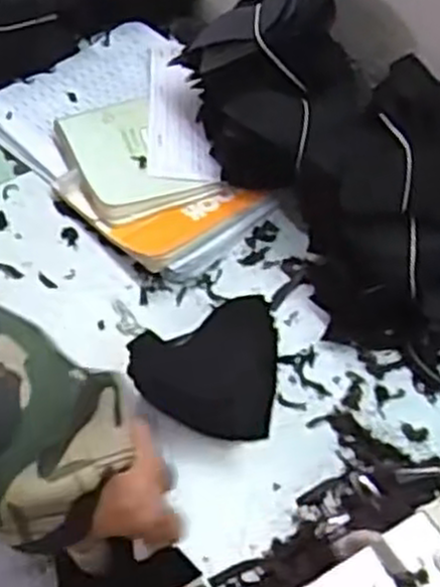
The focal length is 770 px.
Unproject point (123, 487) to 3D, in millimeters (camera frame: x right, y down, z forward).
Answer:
(-54, 104, 441)

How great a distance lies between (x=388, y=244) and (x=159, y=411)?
199 millimetres

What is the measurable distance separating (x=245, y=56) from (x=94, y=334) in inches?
9.96

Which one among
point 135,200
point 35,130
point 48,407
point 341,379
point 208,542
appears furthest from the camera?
point 35,130

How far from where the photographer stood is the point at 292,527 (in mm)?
537

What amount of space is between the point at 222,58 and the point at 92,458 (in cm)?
36.0

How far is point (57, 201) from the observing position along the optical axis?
690 mm

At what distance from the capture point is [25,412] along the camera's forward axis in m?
0.373

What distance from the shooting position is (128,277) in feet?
2.107

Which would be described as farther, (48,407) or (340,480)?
(340,480)

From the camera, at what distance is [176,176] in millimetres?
678

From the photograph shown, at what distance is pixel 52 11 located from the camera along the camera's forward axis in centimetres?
75.9

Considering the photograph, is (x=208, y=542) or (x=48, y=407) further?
(x=208, y=542)

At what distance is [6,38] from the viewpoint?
2.512ft

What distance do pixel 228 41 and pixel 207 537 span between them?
37.4 centimetres

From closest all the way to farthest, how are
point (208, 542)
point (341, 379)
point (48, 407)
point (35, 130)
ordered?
1. point (48, 407)
2. point (208, 542)
3. point (341, 379)
4. point (35, 130)

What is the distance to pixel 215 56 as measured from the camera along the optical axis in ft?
2.044

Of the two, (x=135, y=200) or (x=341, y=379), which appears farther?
(x=135, y=200)

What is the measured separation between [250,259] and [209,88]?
14.7 centimetres

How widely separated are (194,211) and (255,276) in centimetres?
7.7

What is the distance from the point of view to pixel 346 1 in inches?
25.09

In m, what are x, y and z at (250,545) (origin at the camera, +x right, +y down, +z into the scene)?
(0.016, 0.155, 0.529)

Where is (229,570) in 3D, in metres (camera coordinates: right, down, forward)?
(0.003, 0.168, 0.519)
